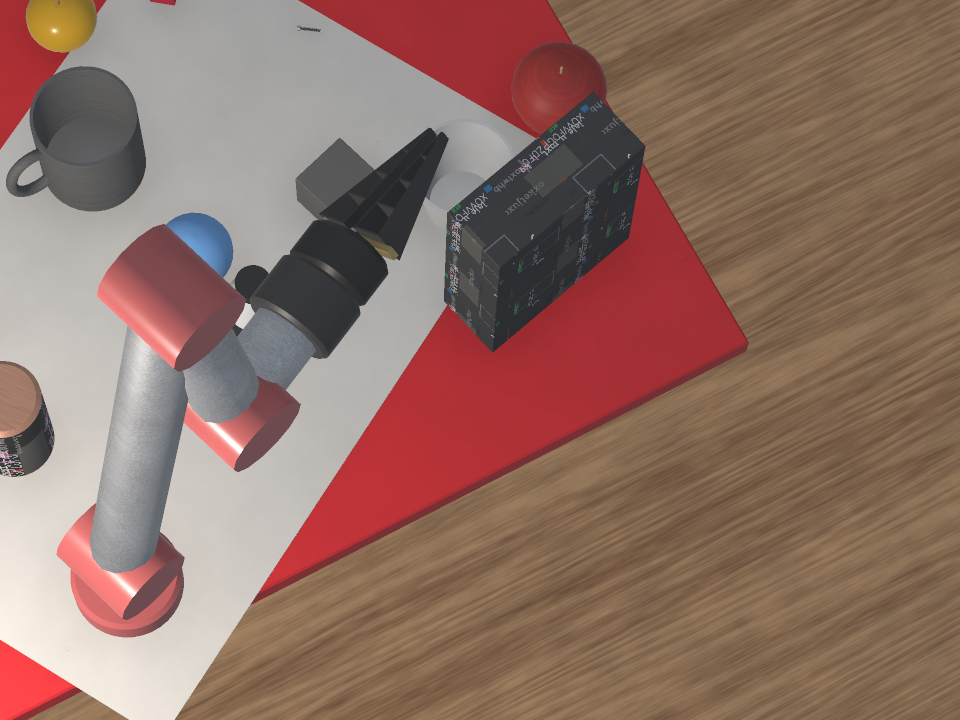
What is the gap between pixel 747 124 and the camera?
12.975ft

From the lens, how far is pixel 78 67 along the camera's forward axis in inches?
117.08

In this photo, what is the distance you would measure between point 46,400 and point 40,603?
0.584ft

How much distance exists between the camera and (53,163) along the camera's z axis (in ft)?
9.714

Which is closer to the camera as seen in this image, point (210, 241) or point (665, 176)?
point (210, 241)

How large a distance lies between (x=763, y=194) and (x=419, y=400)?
1.019 meters

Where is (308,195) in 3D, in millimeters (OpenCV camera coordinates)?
(-147, -141, 3015)

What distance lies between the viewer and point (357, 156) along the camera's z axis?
3014 mm

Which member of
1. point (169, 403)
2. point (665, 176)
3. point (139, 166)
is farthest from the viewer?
point (665, 176)

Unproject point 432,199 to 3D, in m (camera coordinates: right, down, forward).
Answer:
(-0.041, -0.140, 3.056)

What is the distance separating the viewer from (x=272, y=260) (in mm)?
3039

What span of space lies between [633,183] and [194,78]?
1.410 ft

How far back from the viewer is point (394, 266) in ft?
9.974

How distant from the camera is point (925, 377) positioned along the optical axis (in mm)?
3867

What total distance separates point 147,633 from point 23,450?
0.605 ft

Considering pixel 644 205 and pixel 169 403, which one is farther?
pixel 644 205

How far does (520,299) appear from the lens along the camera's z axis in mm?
2941
